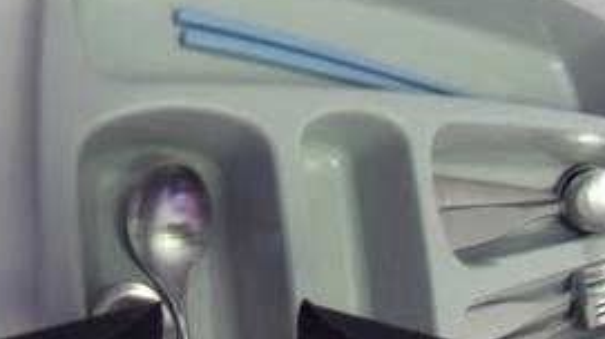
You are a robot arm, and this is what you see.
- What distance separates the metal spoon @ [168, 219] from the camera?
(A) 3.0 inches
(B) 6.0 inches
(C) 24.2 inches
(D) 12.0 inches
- B
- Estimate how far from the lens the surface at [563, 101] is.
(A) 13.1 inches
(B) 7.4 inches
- A
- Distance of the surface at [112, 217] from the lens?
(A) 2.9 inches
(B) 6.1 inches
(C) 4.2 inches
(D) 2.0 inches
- B
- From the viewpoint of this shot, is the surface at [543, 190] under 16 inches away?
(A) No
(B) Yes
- B
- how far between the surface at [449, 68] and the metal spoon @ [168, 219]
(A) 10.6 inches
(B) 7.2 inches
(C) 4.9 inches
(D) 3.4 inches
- B
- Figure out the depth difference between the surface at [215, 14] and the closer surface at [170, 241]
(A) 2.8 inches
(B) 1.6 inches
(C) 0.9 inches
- B
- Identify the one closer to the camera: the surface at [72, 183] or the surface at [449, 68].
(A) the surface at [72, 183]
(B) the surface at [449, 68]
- A
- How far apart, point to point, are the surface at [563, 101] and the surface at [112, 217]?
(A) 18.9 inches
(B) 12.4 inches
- B
